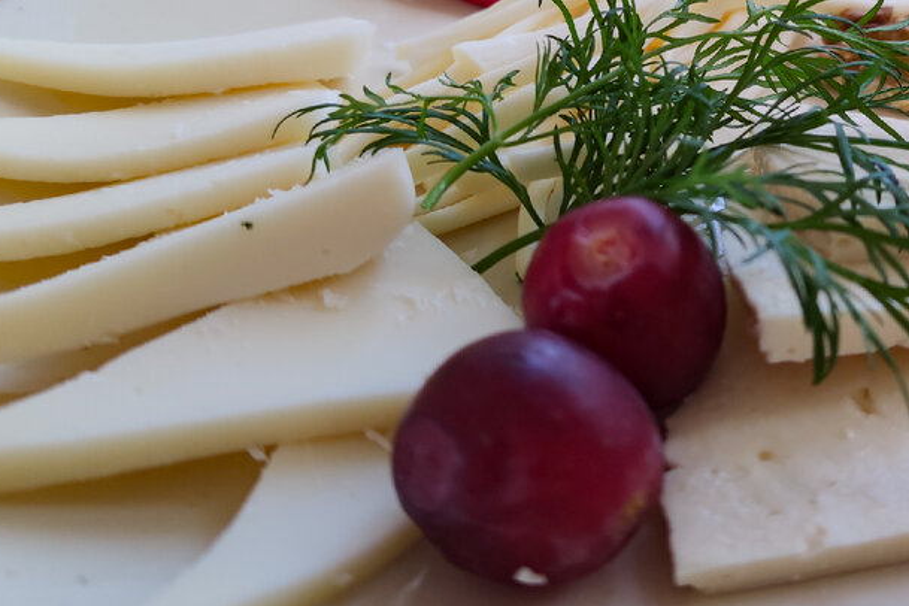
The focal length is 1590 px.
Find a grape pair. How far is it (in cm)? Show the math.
Position in the image: (563, 399)
Opposite edges: (460, 563), (682, 220)
Span in the image = sqrt((682 - 460)^2 + (563 - 220)^2) = 409 px
Physical span: about 4.4 cm
Distance = focal length * physical span / span in the image = 1590 * 4.4 / 409 = 17.1 cm
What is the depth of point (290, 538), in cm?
17.2
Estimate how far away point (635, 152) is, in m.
0.206
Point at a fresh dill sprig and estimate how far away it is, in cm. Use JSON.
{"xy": [830, 179], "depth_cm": 19.3}
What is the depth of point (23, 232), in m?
0.203
